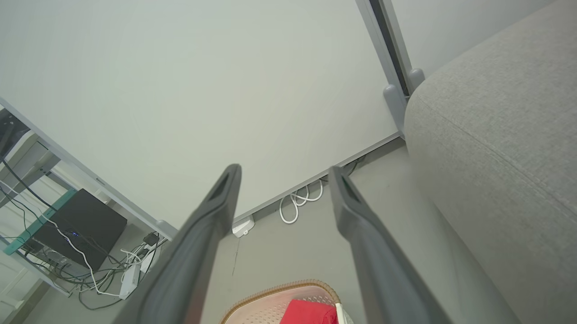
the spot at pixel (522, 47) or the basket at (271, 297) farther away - The basket at (271, 297)
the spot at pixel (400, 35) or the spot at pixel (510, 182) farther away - The spot at pixel (400, 35)
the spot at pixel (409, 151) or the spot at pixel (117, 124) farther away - The spot at pixel (117, 124)
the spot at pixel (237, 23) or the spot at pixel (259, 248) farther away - The spot at pixel (259, 248)
